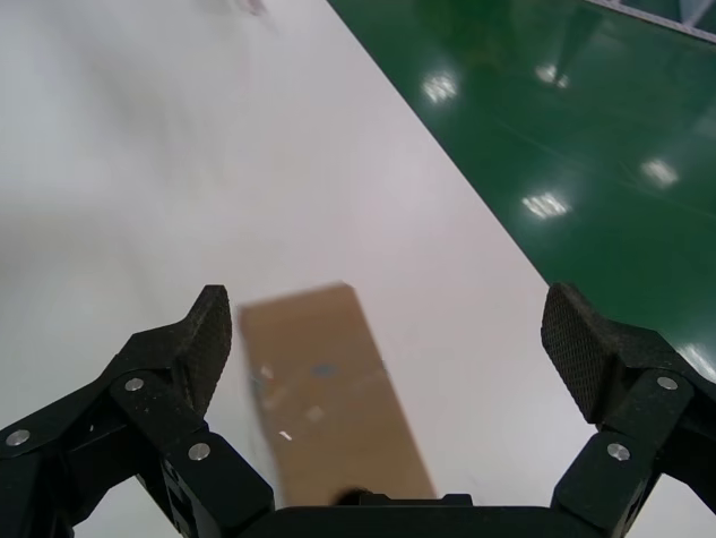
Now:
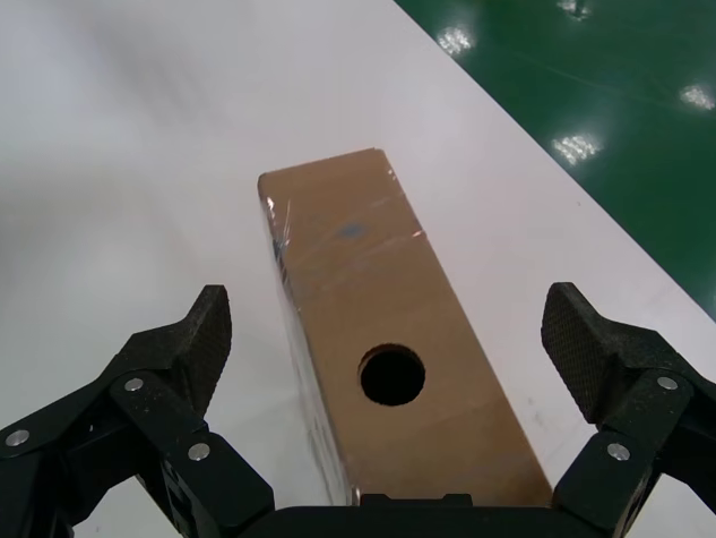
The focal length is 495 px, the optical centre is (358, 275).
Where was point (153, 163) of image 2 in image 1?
[137, 208]
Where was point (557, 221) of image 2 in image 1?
[513, 306]
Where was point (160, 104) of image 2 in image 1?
[150, 150]
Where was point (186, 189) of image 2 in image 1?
[166, 238]
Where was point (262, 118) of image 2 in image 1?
[248, 175]
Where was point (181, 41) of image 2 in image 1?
[178, 89]
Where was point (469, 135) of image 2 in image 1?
[441, 214]
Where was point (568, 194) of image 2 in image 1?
[526, 281]
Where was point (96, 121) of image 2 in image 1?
[85, 159]
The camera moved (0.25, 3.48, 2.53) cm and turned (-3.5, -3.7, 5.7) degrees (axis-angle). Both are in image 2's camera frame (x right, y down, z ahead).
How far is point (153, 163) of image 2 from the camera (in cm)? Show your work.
In image 1: (137, 208)
Lens distortion: small
Without the rotation = (137, 208) rotated by (3.5, 3.7, -5.7) degrees = (166, 200)
Disparity in y = 200 − 163 = 37 px
Pixels from centre = 200 − 275 = -75 px
Depth = (focal length × move down − pixels from centre × move ahead) / disparity = (495 × 3.48 − (-75) × 2.53) / 37 = (1722.6 − (-189.75)) / 37 = 1912.35 / 37 = 51.7 cm
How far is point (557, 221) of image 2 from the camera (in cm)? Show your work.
In image 1: (513, 306)
Lens distortion: small
Without the rotation = (513, 306) rotated by (3.5, 3.7, -5.7) degrees = (550, 259)
Disparity in y = 259 − 221 = 38 px
Pixels from centre = 259 − 275 = -16 px
Depth = (focal length × move down − pixels from centre × move ahead) / disparity = (495 × 3.48 − (-16) × 2.53) / 38 = (1722.6 − (-40.48)) / 38 = 1763.08 / 38 = 46.4 cm
